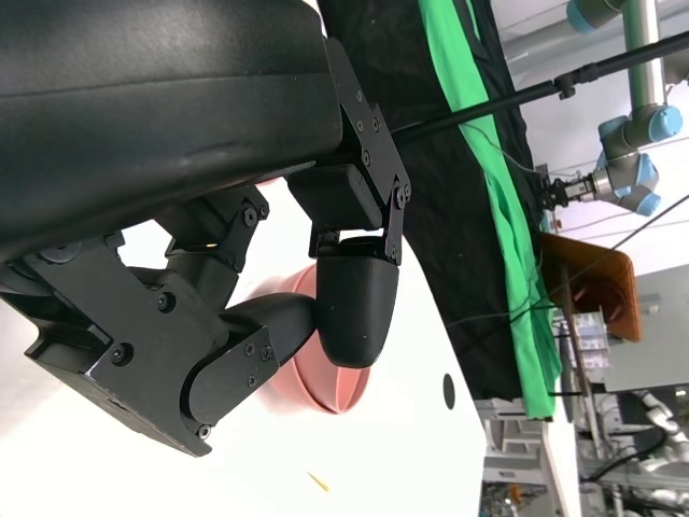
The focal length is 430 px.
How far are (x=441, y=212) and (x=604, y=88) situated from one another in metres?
1.272

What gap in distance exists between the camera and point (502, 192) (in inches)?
34.48

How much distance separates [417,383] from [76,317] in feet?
1.813

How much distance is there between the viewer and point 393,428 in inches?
19.55

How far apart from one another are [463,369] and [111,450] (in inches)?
38.34

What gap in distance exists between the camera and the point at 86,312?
66 mm

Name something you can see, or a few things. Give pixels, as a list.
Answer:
- pink bowl (329, 376)

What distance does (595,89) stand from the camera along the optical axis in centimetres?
169.3

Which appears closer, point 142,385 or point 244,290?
point 142,385

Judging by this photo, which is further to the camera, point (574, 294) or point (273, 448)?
point (574, 294)

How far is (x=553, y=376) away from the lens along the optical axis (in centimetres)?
111.2

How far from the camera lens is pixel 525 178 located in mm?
1162

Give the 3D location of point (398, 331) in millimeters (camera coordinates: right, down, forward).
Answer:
(63, 95, 562)

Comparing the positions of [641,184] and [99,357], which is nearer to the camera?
[99,357]

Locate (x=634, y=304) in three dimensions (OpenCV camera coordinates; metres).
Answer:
(0.689, 0.111, 1.025)

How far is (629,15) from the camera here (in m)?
1.021

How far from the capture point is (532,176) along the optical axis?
4.033ft

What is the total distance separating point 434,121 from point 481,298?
414 millimetres
